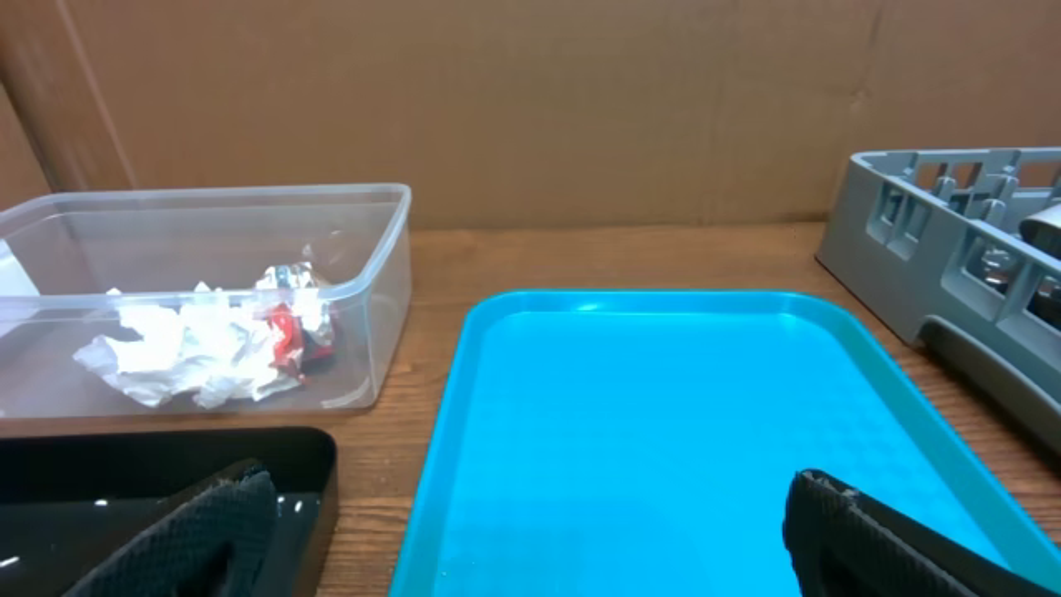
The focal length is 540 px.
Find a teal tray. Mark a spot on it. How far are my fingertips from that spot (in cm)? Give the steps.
Where the fingertips would meet: at (526, 491), depth ≈ 9.5 cm
Teal tray: at (663, 433), depth ≈ 33.4 cm
Forward = object depth - fingertip depth = 33.4 - 9.5 = 23.9 cm
Right of the fingertips ≈ 8.2 cm
Down from the fingertips ≈ 4.9 cm
Distance = √(forward² + right² + down²) = √(23.9² + 8.2² + 4.9²) = 25.7 cm
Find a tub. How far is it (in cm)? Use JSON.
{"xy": [332, 249], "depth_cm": 47.2}
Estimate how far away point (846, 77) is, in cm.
54.5
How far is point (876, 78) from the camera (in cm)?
54.6
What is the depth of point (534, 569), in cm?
25.8
